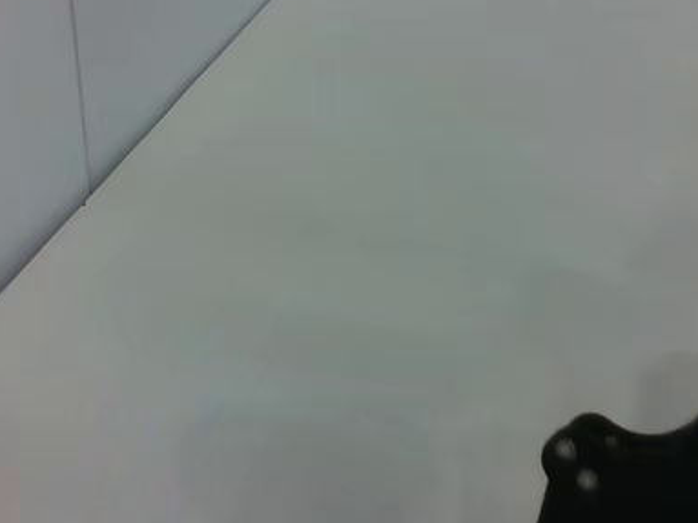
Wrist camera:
The surface at (81, 332) is how far from the camera?
A: 106.4cm
B: 49.9cm
B: 49.9cm
The surface at (376, 494) is how far from the camera?
A: 44.5cm
B: 21.7cm
A: 44.5cm
The surface at (327, 369) is how far from the camera?
A: 32.8cm
B: 49.5cm
B: 49.5cm
The surface at (494, 92) is how far from the camera?
A: 68.0cm
B: 43.6cm
A: 68.0cm
The surface at (281, 430) is how far from the camera?
A: 149.5cm
B: 46.6cm
C: 26.0cm
D: 83.5cm
B: 46.6cm
The surface at (288, 294) is how far from the camera?
A: 86.1cm
B: 53.0cm
B: 53.0cm
